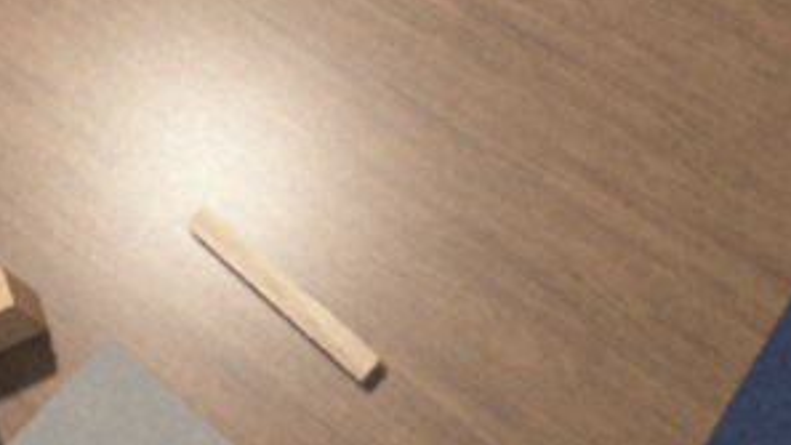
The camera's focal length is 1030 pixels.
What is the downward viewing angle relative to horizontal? 70 deg.
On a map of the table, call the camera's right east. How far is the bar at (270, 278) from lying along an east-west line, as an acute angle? 42 deg.
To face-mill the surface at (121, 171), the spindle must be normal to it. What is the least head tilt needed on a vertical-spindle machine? 0 deg.
